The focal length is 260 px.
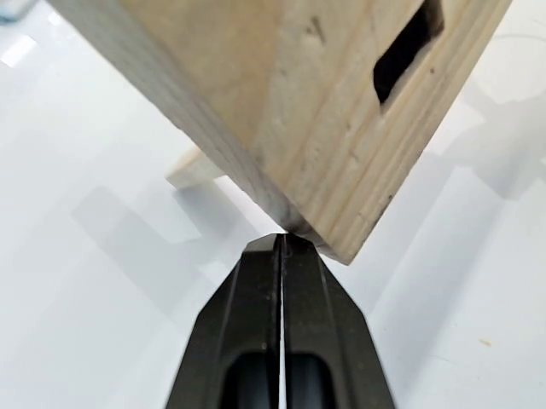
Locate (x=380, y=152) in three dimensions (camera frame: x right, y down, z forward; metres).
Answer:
(0.031, -0.022, 0.078)

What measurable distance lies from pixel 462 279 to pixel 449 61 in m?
0.19

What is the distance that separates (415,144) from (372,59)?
39 mm

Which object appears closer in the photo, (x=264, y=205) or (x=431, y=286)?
(x=264, y=205)

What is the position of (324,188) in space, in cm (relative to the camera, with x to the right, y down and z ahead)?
(1.3, -1.0, 7.0)

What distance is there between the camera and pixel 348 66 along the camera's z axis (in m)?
0.06

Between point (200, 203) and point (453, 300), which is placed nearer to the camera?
point (453, 300)

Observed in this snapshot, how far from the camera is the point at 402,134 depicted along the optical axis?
0.08 meters

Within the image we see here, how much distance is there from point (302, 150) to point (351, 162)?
17 mm

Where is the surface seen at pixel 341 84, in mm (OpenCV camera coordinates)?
(15, -33, 61)

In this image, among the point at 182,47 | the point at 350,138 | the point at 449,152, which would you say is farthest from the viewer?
the point at 449,152

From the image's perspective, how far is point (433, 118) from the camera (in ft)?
0.30

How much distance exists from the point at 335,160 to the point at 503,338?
22.6 cm

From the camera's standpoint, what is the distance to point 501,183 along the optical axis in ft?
0.78

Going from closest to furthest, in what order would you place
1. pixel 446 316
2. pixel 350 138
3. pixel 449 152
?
pixel 350 138
pixel 446 316
pixel 449 152

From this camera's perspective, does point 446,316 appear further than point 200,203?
No

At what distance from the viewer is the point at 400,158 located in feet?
0.29

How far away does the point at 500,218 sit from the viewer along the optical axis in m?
0.23

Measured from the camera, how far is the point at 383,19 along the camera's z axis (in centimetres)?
6.0

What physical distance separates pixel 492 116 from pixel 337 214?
0.955 feet

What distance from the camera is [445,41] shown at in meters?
0.07

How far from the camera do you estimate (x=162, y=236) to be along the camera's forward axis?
0.26 m
